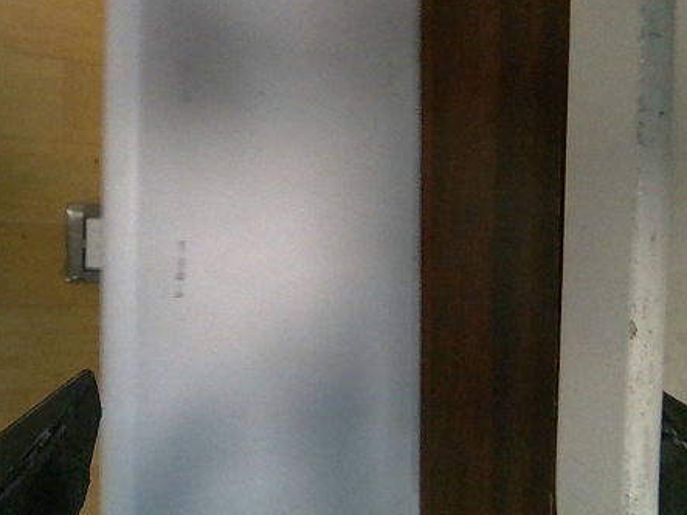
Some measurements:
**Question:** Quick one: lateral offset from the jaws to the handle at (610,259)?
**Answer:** Right by 3.7 cm

